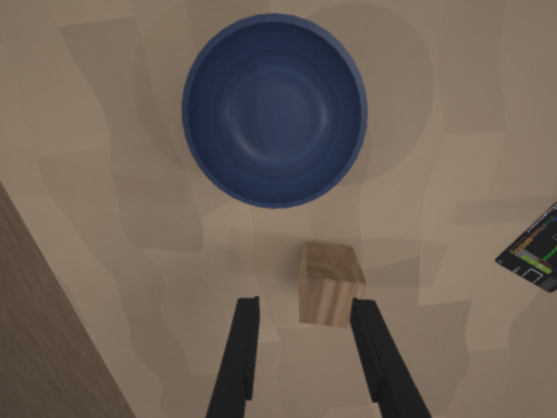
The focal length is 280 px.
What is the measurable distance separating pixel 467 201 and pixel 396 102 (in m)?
0.078

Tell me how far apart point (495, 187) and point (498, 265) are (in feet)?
0.194

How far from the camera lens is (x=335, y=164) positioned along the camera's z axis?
0.481 ft

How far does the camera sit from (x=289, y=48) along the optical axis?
0.132 metres

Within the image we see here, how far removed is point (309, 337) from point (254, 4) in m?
0.228

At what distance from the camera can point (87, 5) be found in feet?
0.460

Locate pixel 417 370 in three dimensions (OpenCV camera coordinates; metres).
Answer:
(0.118, 0.138, 0.236)

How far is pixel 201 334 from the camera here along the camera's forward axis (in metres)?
0.231

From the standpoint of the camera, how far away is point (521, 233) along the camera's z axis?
0.590ft

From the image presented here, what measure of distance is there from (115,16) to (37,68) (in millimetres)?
55

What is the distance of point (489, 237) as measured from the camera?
0.182m

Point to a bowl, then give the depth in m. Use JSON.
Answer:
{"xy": [274, 110], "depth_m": 0.152}

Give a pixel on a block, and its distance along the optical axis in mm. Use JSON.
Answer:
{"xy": [329, 284], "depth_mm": 153}

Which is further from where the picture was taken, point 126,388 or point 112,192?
point 126,388

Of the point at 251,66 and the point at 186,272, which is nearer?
the point at 251,66

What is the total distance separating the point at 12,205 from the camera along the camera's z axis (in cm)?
119.6

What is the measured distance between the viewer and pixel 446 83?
0.147 m

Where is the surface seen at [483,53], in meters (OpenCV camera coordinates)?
(0.104, -0.078, 0.140)

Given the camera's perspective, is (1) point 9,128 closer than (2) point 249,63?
No
